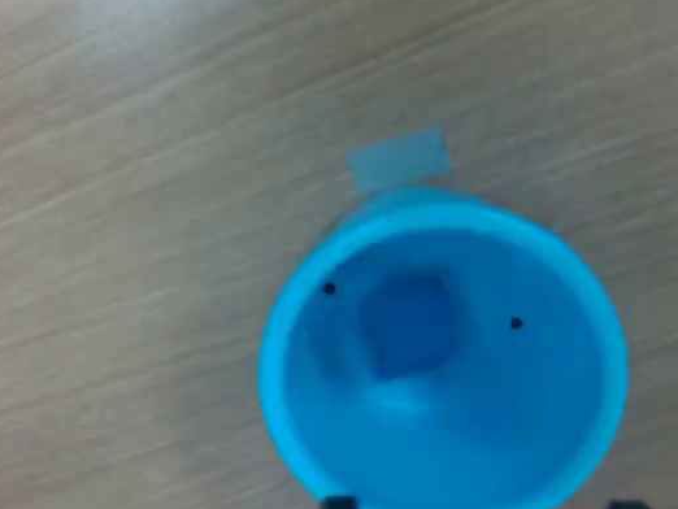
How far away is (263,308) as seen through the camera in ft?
0.954

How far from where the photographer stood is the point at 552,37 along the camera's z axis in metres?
0.263

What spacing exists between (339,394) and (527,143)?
10.8 cm

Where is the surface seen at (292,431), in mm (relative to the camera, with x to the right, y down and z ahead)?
(-13, 51, 229)

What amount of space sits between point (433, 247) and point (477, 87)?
0.182ft

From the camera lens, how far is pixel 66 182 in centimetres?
28.0

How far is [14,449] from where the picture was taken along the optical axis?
30.9cm

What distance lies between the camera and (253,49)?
0.266 m

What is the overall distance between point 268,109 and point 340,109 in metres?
0.025

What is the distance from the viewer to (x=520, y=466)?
0.238 metres

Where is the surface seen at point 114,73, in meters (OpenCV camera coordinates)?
(-0.076, -0.061, 0.270)

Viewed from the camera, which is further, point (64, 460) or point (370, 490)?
point (64, 460)

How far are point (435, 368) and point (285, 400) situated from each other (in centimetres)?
8.1

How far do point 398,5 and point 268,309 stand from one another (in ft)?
0.377

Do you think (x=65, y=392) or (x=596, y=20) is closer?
(x=596, y=20)

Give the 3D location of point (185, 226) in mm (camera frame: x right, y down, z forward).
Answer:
(-55, -10, 283)

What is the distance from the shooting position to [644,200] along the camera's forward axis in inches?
10.87

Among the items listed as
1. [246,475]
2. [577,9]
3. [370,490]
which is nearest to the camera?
[370,490]

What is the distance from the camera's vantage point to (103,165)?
27.8cm

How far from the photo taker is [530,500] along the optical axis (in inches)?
8.81

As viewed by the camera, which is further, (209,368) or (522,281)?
(209,368)

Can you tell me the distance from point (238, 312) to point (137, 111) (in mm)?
80

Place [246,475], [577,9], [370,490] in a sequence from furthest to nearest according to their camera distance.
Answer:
[246,475] → [577,9] → [370,490]
